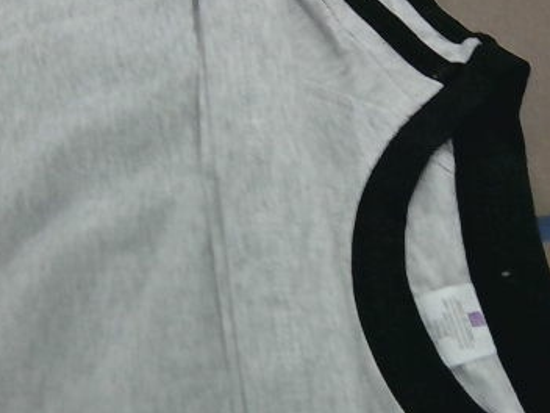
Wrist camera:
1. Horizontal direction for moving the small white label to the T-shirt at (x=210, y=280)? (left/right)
left
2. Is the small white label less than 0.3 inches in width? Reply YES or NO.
NO
